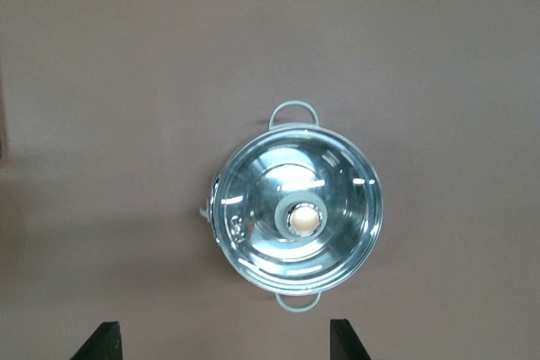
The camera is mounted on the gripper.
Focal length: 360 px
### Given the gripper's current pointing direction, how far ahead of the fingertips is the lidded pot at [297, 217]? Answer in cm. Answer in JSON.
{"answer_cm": 29.0}

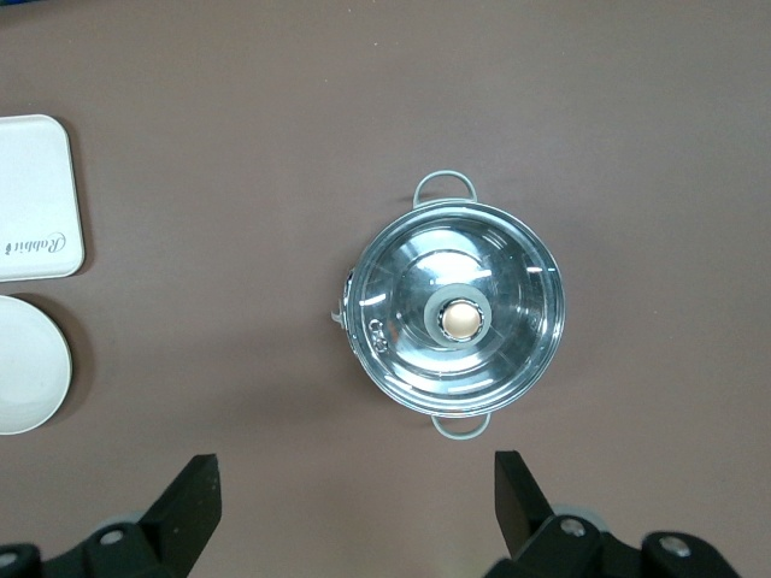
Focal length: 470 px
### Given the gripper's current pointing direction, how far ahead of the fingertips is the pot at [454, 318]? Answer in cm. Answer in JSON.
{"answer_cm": 30.2}

